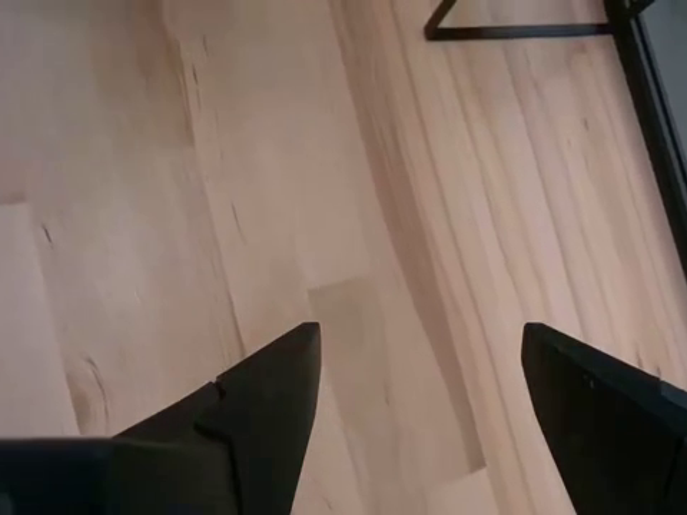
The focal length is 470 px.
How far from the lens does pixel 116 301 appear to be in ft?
0.898

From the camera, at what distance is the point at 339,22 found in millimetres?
339

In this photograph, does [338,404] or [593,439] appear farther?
[338,404]

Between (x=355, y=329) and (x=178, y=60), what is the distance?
206 mm

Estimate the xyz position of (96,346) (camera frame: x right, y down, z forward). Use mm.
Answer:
(-136, 49, 268)

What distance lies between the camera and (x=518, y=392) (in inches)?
13.24

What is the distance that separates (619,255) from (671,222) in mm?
75

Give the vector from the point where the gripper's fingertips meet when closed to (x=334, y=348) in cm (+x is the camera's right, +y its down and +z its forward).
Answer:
(-2.5, 4.0, 19.6)

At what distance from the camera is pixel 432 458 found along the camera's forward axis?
31.1 cm

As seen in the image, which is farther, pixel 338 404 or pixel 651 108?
pixel 651 108

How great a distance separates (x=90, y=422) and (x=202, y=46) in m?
0.236

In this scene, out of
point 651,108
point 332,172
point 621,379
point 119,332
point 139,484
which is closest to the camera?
point 139,484

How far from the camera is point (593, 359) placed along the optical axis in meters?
0.080

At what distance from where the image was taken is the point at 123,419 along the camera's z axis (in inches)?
10.47

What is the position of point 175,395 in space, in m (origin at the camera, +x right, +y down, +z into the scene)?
(-0.096, 0.079, 0.275)

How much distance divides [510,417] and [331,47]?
298 millimetres

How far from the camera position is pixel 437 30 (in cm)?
35.9

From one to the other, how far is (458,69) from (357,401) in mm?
264

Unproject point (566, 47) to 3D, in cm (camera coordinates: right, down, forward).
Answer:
(19.9, -18.8, 39.8)

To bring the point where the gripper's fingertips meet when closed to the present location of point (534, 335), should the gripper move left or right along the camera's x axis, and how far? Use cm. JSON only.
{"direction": "right", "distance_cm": 2.1}

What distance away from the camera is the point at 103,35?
293 mm

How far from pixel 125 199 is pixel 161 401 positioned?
119 millimetres

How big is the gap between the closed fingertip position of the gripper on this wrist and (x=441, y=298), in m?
0.228

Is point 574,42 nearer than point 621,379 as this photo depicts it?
No

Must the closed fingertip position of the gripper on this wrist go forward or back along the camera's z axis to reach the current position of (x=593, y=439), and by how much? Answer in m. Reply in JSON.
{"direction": "back", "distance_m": 0.034}

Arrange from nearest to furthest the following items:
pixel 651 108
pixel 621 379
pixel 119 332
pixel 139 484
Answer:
pixel 139 484, pixel 621 379, pixel 119 332, pixel 651 108

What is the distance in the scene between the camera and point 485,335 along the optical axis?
33.5 cm
